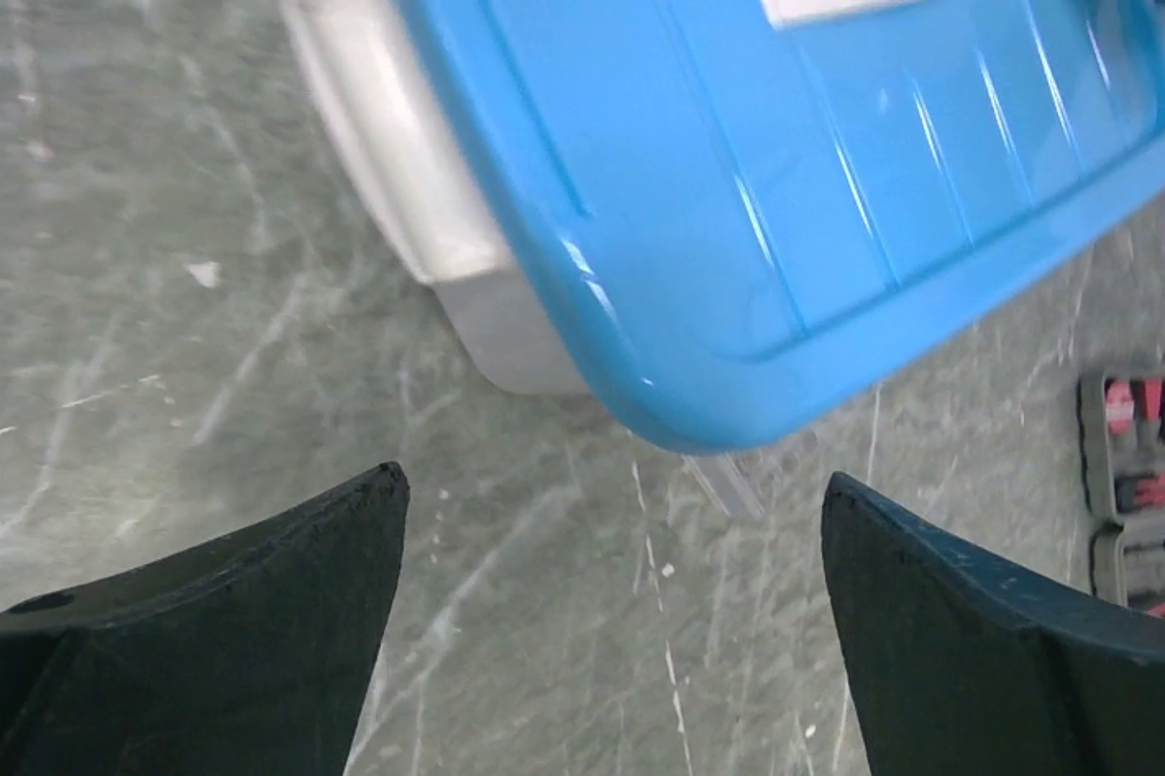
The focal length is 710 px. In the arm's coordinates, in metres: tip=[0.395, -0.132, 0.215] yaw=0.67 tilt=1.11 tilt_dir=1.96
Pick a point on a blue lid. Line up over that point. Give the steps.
Blue lid: pixel (781, 196)
Where the gripper would land: (416, 492)
Gap right in the image ~ 0.058 m
Gap up in the image ~ 0.083 m
Image right, in the arm's axes = (cos(yaw), sin(yaw)) = (cos(0.67), sin(0.67)) = (0.784, 0.621)
Image up, in the arm's axes = (-sin(yaw), cos(yaw)) = (-0.621, 0.784)
Move = gap right * image right + gap up * image up = 0.058 * (0.784, 0.621) + 0.083 * (-0.621, 0.784) = (-0.006, 0.101) m
Goal = tip + move = (0.395, -0.132) + (-0.006, 0.101) = (0.389, -0.031) m
Distance to move = sqrt((-0.006)**2 + 0.101**2) = 0.101 m
Already lined up (within 0.02 m)? 0.101 >= 0.02, so no
